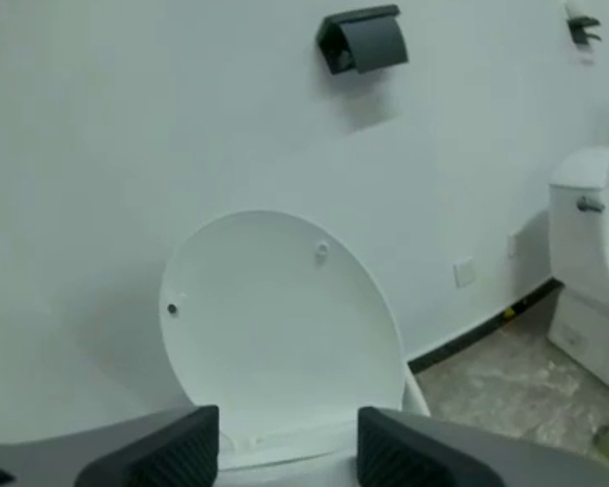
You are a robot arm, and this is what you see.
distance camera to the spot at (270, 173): 59.5 centimeters.
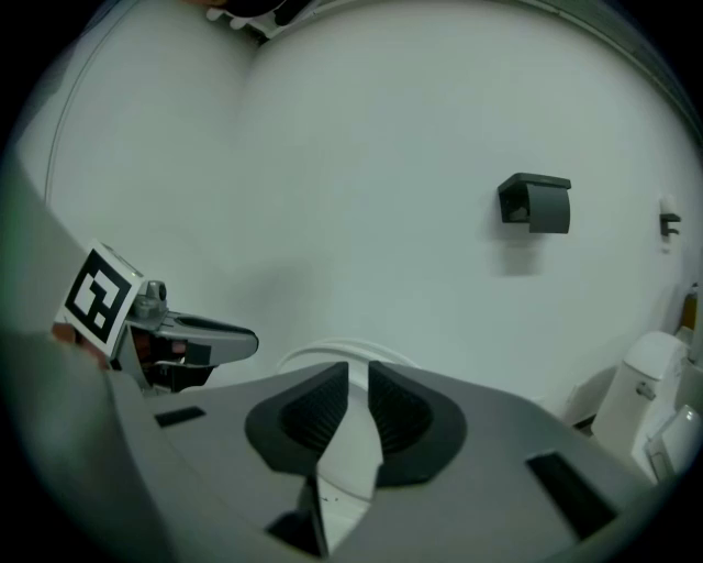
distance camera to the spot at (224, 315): 61.0 centimeters.
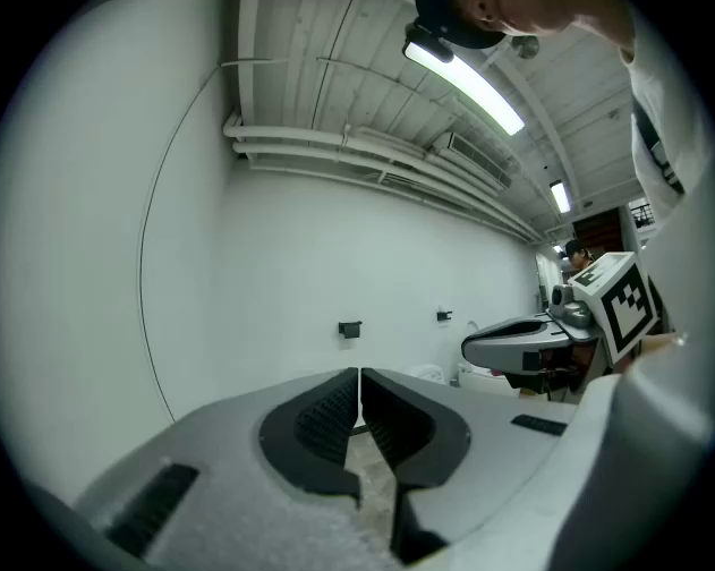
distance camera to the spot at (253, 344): 115.6 centimeters.
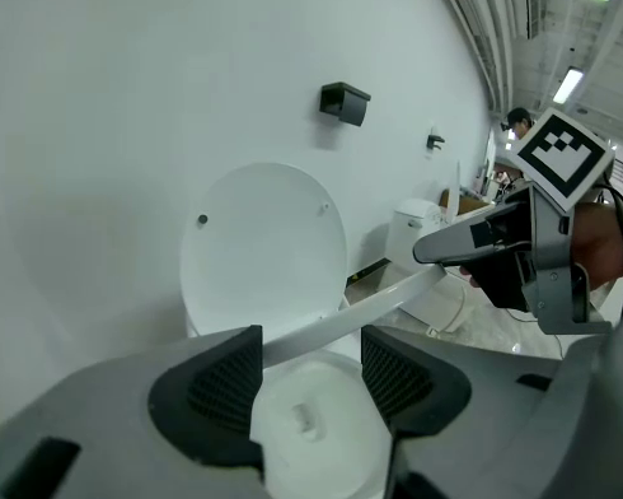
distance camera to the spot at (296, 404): 51.2 centimeters.
